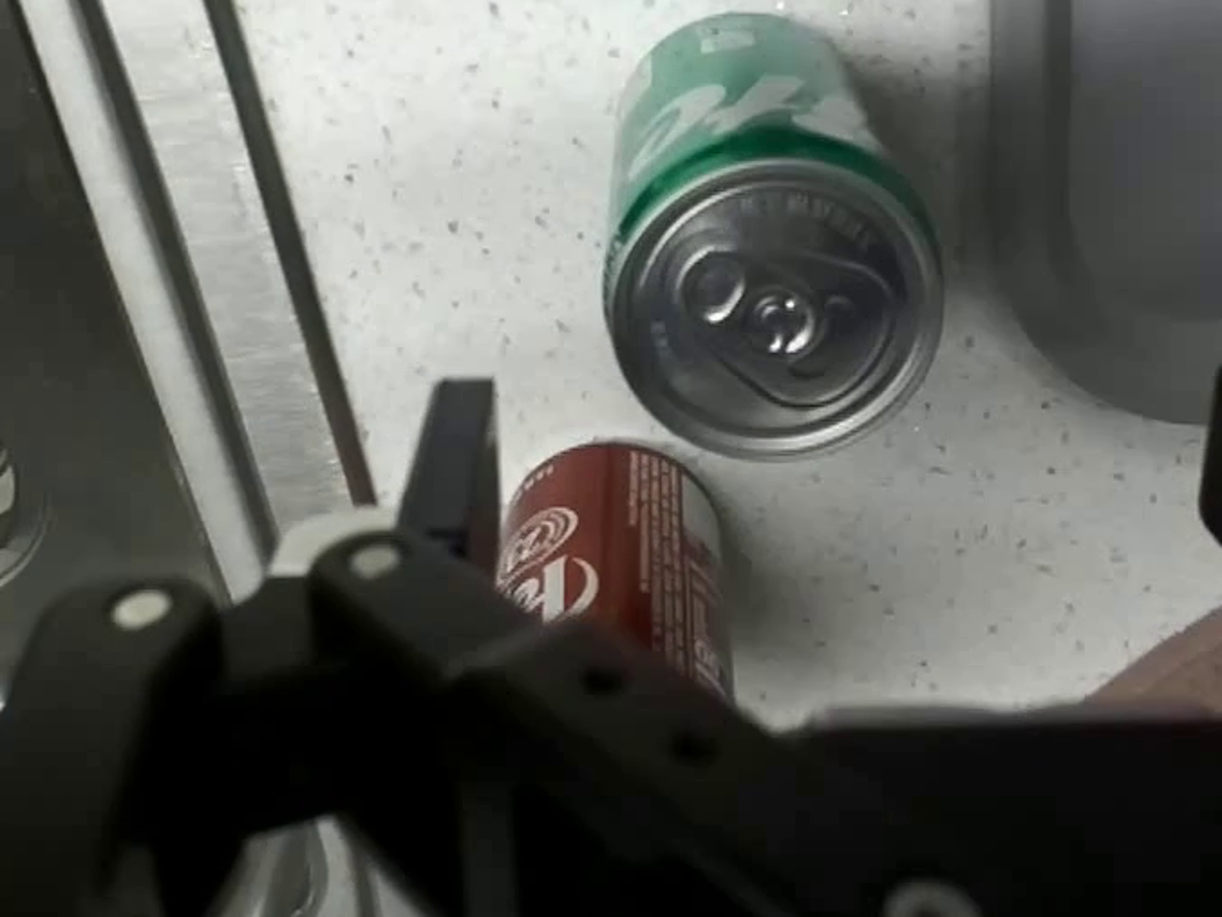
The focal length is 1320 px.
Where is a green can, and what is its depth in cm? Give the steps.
Position in the image: (774, 295)
Opposite edges: (611, 236), (933, 236)
Span in the image = 933 − 611 = 322 px
Physical span ≈ 5.1 cm
Depth = focal length × physical span / span in the image = 1320 × 5.1 / 322 = 20.9 cm
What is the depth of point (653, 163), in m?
0.22
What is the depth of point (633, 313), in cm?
21.6
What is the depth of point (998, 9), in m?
0.28
